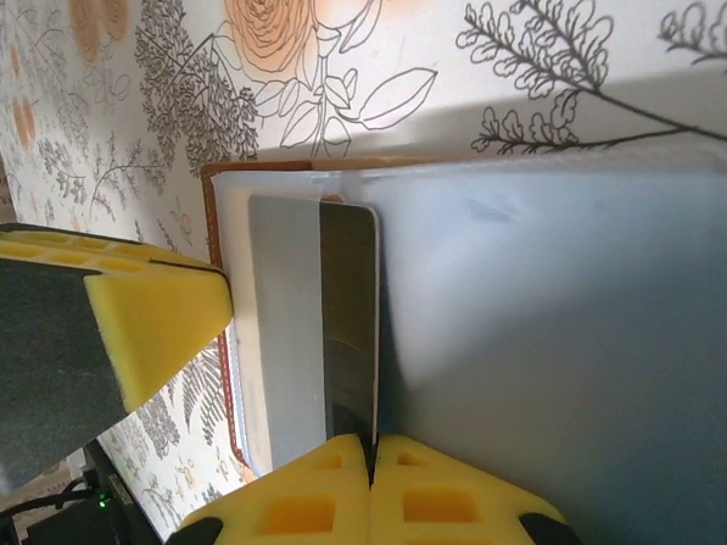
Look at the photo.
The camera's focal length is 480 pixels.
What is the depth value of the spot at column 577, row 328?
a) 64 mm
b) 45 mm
a
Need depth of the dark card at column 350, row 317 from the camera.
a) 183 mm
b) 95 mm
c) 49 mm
b
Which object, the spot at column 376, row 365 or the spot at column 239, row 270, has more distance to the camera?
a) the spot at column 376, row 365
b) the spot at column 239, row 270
b
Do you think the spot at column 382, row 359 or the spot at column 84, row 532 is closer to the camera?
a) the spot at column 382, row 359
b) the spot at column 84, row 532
a
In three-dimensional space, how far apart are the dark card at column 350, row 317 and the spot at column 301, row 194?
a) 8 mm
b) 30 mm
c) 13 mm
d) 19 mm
b
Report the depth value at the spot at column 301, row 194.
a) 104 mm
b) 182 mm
a
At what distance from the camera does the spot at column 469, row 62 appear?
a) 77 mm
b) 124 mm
a
